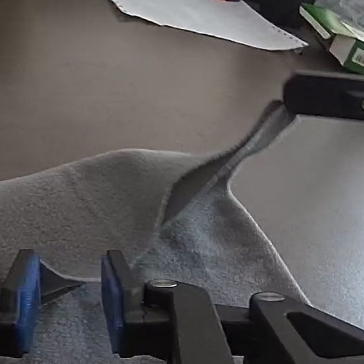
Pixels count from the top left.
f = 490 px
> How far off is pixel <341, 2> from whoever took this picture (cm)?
70.9 cm
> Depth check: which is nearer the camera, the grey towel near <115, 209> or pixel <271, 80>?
the grey towel near <115, 209>
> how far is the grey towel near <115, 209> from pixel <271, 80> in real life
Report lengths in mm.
303 mm
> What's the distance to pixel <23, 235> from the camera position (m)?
0.180 m
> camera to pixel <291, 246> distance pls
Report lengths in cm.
27.6 cm
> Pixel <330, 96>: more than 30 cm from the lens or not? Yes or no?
no
